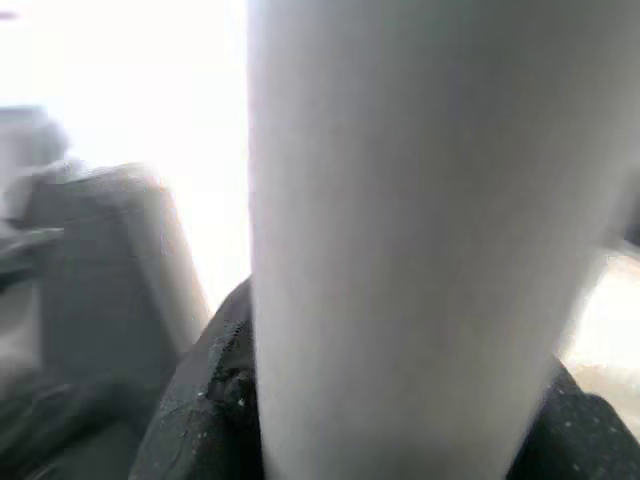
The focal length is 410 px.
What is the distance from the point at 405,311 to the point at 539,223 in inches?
0.76

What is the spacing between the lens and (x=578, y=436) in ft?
0.19

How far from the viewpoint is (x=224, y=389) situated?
0.06m

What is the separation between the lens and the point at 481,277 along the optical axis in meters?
0.05

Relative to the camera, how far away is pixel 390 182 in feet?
0.15

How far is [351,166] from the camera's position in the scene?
0.05 meters

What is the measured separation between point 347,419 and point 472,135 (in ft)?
0.13

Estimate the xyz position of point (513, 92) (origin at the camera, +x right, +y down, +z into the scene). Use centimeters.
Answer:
(2.0, -1.5, 4.1)

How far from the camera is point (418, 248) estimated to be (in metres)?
0.05

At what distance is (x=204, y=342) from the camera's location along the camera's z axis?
66 mm

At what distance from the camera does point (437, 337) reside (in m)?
0.05

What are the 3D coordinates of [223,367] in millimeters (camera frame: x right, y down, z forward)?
(-15, 20, 61)

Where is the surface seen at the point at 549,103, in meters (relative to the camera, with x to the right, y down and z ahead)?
(0.024, -0.014, 0.042)

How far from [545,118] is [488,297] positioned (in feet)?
0.07

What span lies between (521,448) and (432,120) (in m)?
0.05

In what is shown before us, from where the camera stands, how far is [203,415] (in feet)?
0.18

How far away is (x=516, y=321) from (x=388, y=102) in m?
0.03

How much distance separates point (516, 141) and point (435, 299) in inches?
0.81
